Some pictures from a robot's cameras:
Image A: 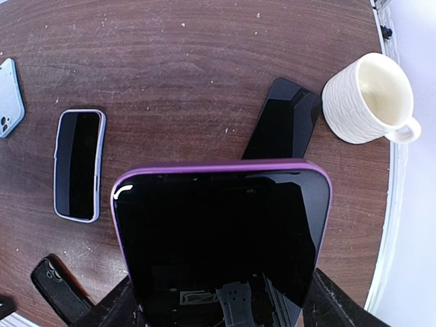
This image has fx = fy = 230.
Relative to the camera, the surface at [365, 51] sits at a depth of 29.5cm.
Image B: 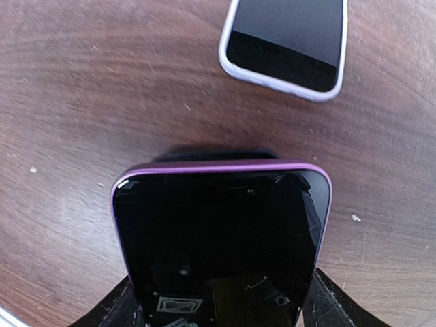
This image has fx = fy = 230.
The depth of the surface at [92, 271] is 12.6cm.
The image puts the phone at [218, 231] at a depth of 7.0cm.
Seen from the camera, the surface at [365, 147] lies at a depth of 13.4cm.
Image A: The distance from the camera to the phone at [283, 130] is 27.8cm.
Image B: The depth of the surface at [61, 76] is 12.3cm.
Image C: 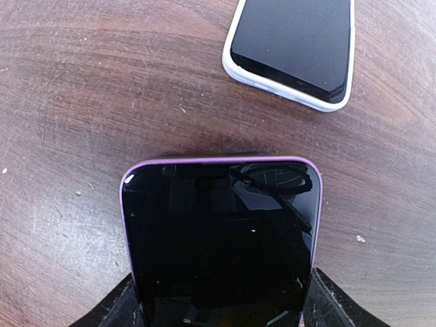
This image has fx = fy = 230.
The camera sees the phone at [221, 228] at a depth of 7.5cm.
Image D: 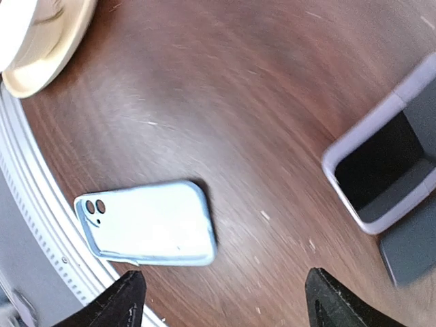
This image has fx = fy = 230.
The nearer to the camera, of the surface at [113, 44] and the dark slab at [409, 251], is the dark slab at [409, 251].
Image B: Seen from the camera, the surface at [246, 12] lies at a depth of 11.7cm.
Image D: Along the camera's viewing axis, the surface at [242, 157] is 17.7cm out.
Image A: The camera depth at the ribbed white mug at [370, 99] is 27.8cm.
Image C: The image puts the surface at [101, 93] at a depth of 10.8cm.
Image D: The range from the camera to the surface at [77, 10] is 17.7cm.
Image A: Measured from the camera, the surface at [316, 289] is 7.2cm away.
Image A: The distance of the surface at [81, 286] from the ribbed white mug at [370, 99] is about 51.2cm.
